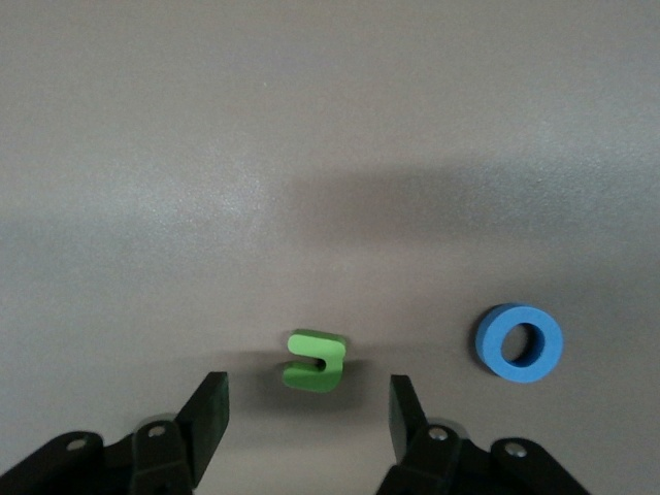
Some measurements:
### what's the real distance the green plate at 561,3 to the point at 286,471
I can't answer that: there isn't a green plate in the photo.

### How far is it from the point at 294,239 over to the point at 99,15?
It's about 0.118 m.

